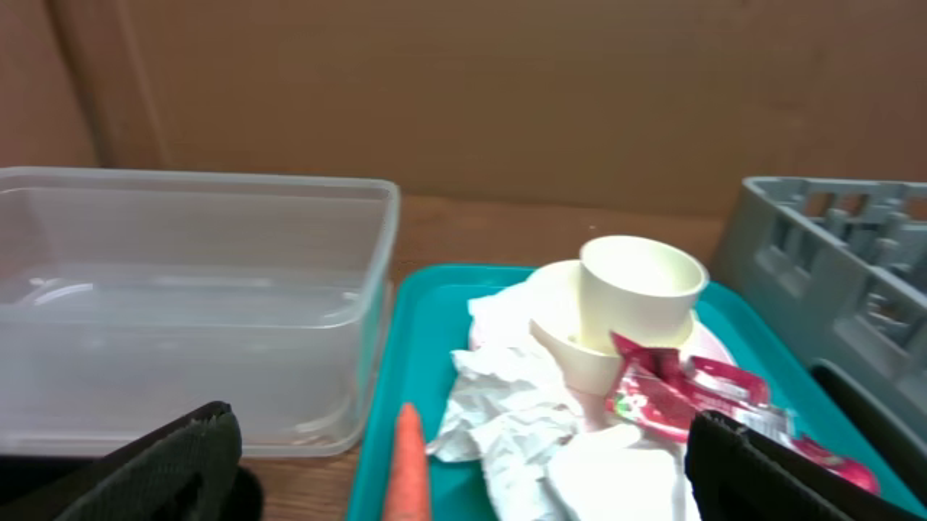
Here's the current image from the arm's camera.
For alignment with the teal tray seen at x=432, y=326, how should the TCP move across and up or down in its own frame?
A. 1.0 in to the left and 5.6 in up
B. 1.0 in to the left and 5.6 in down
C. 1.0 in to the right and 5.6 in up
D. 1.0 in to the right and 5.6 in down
B.
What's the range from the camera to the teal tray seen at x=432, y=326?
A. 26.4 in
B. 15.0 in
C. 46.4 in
B.
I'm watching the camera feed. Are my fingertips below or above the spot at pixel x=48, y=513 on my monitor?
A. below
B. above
B.
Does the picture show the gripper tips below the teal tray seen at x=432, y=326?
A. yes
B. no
A.
